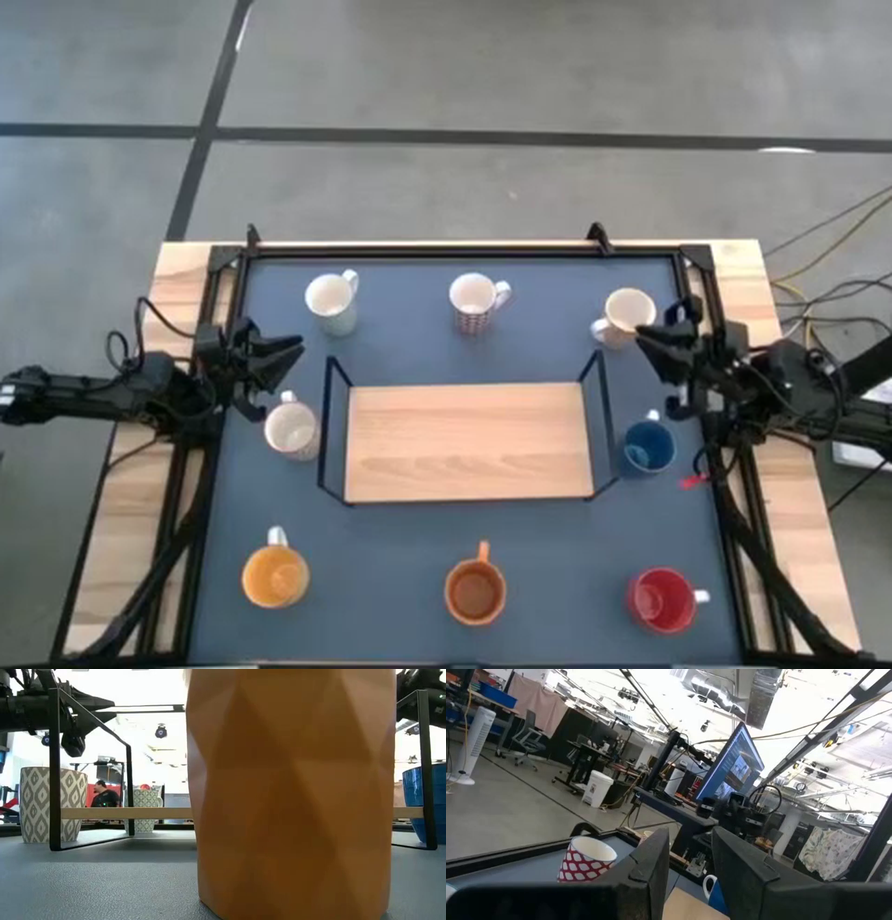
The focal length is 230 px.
I can touch the red-patterned mug seen at 589,858 with my fingertips by moving 14.0 cm left, 15.8 cm down and 20.4 cm forward.
